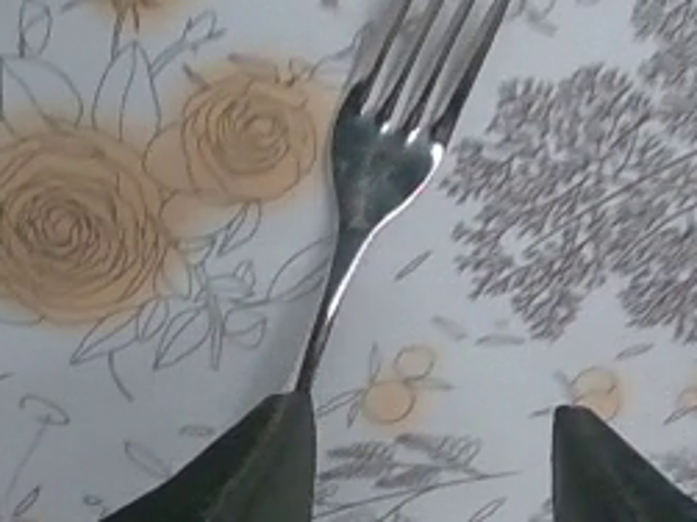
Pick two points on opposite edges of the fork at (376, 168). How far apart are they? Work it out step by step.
Actual size ~ 2.0 cm
Edge pixels: (331, 148), (420, 188)
Size in the image = sqrt((420 - 331)**2 + (188 - 148)**2) = 98 px
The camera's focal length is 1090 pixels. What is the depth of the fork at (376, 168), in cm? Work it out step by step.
Distance = focal length * actual size / size in the image = 1090 * 2.0 / 98 = 22.2 cm
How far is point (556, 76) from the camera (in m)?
0.219
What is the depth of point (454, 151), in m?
0.223
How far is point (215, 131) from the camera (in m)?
0.216
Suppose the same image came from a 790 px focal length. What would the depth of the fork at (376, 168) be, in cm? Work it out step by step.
Distance = focal length * actual size / size in the image = 790 * 2.0 / 98 = 16.1 cm
